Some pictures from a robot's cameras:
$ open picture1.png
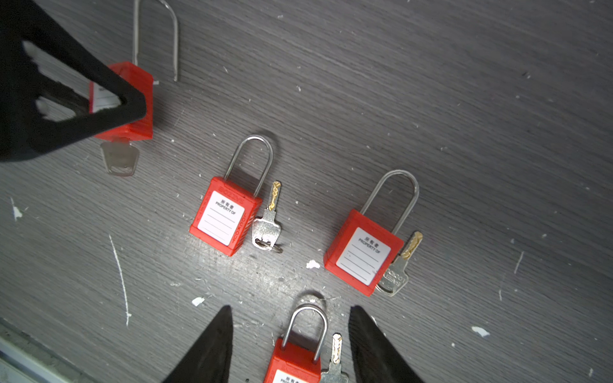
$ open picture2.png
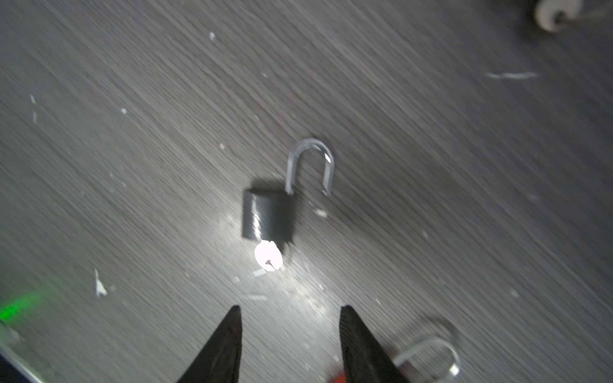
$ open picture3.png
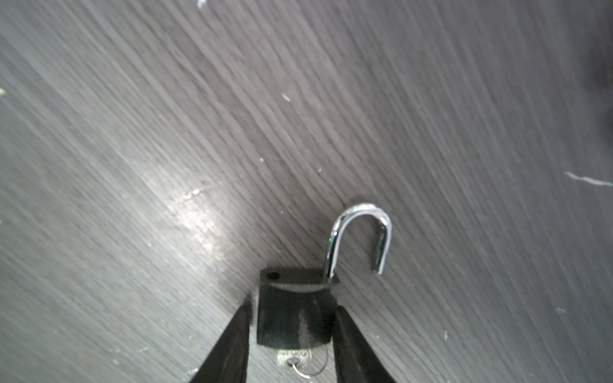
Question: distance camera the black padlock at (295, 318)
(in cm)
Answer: 8.5

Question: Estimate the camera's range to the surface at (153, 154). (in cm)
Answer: 7.8

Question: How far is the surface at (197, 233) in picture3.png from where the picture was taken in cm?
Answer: 8.6

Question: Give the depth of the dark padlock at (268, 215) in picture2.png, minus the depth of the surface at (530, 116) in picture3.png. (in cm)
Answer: 4.9

